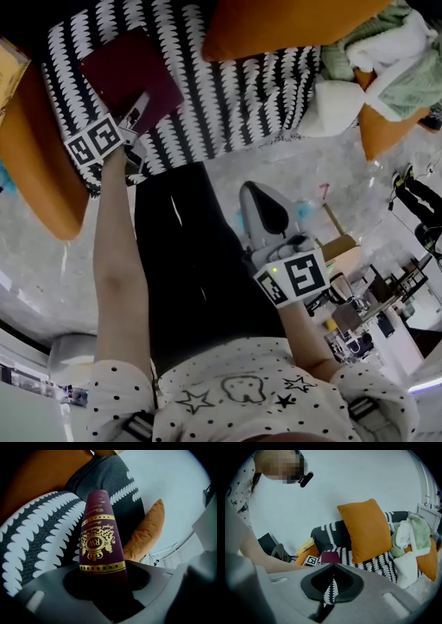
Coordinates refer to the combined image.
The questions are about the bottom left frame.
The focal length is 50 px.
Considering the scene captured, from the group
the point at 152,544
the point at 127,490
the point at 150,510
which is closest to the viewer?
the point at 127,490

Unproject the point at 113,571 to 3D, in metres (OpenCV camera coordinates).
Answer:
(0.008, 0.056, 0.072)

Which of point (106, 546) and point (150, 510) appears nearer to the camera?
point (106, 546)

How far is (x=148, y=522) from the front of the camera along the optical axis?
0.268 m

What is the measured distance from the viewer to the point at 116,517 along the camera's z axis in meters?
0.326

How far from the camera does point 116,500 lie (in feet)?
0.822

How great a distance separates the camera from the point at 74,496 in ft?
0.569

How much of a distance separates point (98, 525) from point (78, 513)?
12.3 cm

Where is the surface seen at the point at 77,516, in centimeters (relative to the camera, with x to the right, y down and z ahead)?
(-10.2, -6.5, 14.9)

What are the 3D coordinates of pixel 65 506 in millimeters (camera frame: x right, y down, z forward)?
(-132, -91, 116)

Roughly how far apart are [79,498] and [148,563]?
2.996 ft

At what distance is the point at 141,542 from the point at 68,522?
330mm

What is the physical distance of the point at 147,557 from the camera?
1.731ft

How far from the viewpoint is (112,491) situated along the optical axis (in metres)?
0.212

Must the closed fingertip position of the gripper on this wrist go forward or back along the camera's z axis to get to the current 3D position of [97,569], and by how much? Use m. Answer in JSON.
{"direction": "back", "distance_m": 0.037}

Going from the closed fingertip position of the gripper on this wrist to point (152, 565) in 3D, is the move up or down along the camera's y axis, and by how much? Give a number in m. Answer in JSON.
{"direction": "down", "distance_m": 0.357}

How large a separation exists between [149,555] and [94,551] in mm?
956

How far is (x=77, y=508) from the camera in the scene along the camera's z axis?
16.1 centimetres

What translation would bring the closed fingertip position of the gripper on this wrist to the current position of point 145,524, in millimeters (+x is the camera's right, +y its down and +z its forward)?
(230, -128, 169)

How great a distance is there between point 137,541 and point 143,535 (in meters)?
0.053

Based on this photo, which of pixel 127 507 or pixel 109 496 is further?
pixel 127 507

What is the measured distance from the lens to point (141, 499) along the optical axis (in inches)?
10.87

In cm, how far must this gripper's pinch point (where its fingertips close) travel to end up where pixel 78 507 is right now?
21.7

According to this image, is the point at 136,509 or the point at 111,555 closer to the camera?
the point at 111,555

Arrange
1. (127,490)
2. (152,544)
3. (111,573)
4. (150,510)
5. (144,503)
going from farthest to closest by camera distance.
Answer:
(144,503) > (150,510) > (152,544) > (127,490) > (111,573)

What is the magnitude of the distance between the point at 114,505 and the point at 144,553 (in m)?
0.337

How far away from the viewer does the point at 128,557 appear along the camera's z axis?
0.268m
